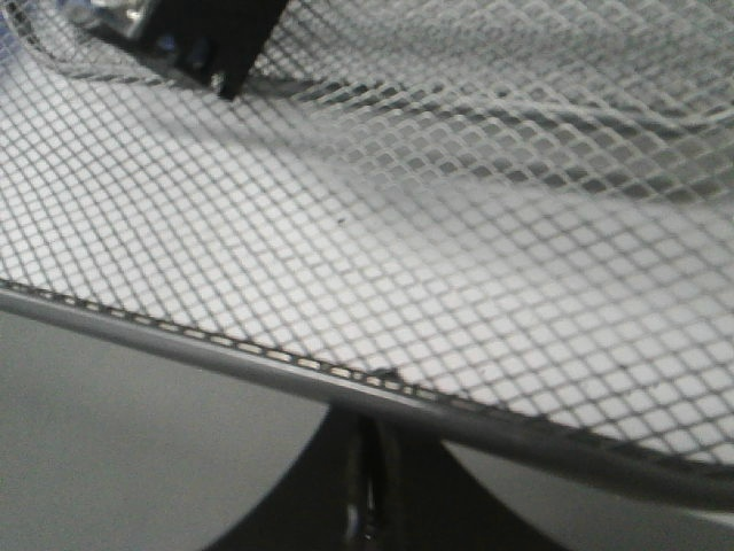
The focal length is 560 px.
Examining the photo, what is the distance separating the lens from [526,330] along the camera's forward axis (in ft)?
0.606

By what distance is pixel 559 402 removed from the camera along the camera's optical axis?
0.178 metres

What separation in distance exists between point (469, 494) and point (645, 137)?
15.2cm

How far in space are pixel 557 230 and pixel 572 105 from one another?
0.042m

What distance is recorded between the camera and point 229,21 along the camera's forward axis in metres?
0.136

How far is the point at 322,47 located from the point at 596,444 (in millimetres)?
179

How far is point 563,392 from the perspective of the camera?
0.178m

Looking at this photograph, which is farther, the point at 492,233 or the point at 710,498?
the point at 492,233

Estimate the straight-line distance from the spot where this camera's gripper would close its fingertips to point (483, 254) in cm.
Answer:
9.2

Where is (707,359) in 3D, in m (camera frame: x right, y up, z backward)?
(0.102, -0.029, -0.170)

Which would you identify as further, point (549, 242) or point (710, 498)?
point (549, 242)

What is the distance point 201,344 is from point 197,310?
108mm

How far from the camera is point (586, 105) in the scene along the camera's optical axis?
0.613 ft

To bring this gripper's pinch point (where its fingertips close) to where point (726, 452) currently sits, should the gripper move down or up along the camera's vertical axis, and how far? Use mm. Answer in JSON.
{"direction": "down", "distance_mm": 20}

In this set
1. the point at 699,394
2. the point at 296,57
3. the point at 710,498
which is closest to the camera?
the point at 710,498

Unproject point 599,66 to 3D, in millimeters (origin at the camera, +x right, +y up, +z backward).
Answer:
(78, 65, -188)

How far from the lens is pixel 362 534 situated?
0.218ft

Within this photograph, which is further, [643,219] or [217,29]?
[643,219]

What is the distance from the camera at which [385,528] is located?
69 mm

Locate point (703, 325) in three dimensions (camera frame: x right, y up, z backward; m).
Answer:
(0.103, -0.019, -0.172)

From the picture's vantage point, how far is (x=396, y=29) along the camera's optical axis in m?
0.215

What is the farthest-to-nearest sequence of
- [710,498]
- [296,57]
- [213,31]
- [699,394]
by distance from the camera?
[296,57], [699,394], [213,31], [710,498]

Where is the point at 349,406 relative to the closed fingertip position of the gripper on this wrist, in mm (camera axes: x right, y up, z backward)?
(-5, 7, 19)

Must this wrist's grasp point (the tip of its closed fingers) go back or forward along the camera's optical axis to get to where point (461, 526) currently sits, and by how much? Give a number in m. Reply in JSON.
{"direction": "back", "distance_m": 0.053}

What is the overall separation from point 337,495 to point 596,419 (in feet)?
0.419

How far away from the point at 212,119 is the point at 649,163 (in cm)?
16.2

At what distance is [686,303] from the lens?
0.572 ft
